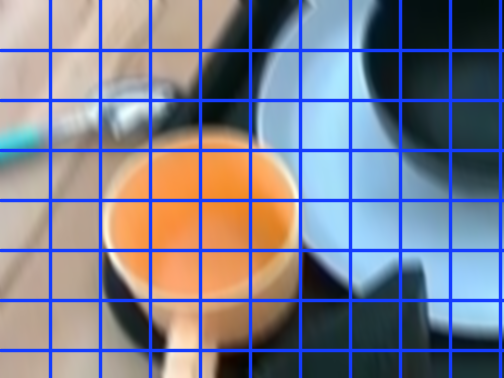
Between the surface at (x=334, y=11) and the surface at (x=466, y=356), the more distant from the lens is the surface at (x=334, y=11).
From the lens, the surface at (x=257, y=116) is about 49 centimetres away.
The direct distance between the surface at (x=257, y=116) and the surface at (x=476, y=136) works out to 14 centimetres.
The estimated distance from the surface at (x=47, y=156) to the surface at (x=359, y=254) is 19 centimetres.
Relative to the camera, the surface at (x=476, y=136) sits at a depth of 50 centimetres.
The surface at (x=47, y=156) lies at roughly 52 centimetres from the camera.
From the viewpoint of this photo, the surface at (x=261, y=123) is 49 centimetres away.
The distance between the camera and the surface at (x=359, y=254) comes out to 47 centimetres.
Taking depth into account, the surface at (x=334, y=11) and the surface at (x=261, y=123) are 9 centimetres apart.
